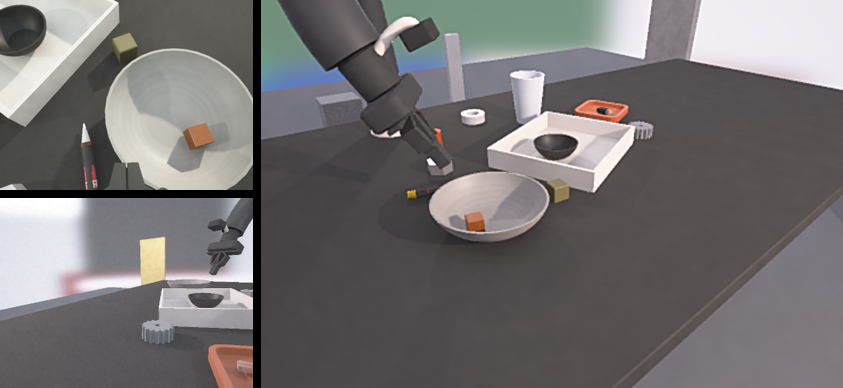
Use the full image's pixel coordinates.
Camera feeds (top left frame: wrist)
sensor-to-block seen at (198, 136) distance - 20 cm
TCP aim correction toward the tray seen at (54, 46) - 11 cm to the left and 12 cm up
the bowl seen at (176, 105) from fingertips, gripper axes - 7 cm to the right, 4 cm up and 10 cm forward
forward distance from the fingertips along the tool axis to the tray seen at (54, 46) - 15 cm
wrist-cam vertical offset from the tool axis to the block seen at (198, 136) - 1 cm up
